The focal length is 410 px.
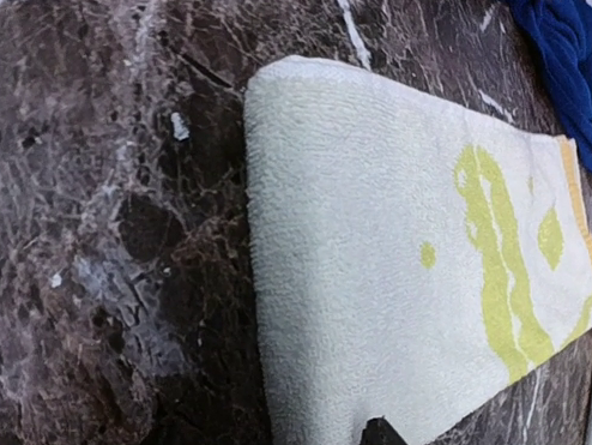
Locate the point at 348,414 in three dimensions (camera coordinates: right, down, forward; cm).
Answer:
(1.4, 5.0, 9.8)

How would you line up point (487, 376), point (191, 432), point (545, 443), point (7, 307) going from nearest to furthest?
1. point (7, 307)
2. point (191, 432)
3. point (487, 376)
4. point (545, 443)

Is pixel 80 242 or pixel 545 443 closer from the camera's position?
pixel 80 242

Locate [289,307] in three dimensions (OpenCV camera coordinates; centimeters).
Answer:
(-0.2, 2.1, 9.8)

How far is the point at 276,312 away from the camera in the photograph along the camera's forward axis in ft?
0.324

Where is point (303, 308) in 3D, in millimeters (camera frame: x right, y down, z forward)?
(2, 21, 98)

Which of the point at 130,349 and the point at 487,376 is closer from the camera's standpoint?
the point at 130,349

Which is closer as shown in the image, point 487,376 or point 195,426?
point 195,426

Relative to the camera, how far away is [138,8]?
102mm

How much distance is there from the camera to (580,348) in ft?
0.861

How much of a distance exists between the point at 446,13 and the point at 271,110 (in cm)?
15.9

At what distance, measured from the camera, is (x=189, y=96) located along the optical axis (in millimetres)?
109

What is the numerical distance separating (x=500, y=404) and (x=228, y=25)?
0.698ft

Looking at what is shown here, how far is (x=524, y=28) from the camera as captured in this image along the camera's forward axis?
25.4 cm

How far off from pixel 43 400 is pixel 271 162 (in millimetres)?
80

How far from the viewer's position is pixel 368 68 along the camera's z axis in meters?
0.152

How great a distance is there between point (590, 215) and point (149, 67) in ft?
1.188

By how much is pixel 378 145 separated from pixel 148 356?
8.5 centimetres

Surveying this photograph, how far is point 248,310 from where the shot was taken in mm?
111

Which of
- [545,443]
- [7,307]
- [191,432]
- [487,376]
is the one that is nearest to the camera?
[7,307]

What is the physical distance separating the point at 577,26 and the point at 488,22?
0.134 metres

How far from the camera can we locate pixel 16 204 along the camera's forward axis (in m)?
0.080

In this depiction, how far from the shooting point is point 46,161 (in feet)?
0.280
